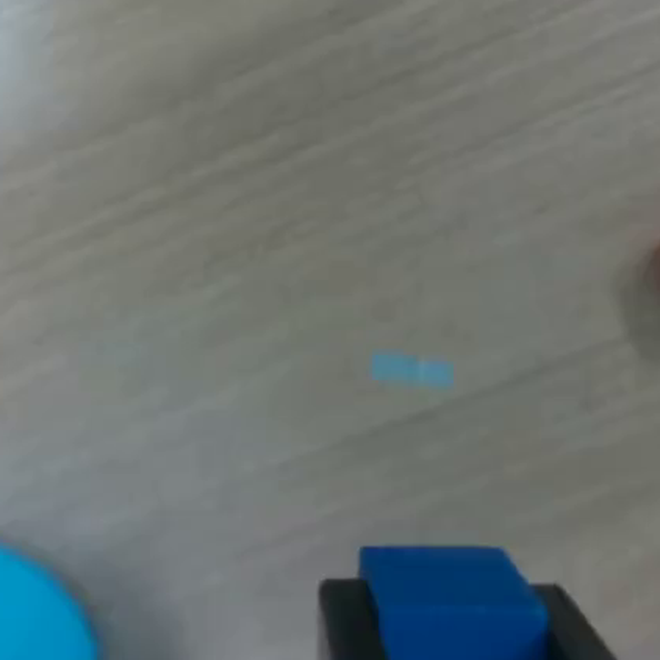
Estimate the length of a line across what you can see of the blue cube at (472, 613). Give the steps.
Real span ≈ 2.4 cm
Edge pixels: (377, 613), (546, 613)
Apparent span = 546 - 377 = 169 px
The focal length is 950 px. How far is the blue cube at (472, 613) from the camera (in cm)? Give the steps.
Distance from the camera = focal length * real span / apparent span = 950 * 2.4 / 169 = 13.5 cm
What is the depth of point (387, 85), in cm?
24.7
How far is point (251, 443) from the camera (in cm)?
27.1
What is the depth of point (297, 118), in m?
0.248
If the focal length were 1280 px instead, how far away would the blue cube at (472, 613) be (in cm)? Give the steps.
Distance from the camera = focal length * real span / apparent span = 1280 * 2.4 / 169 = 18.2 cm
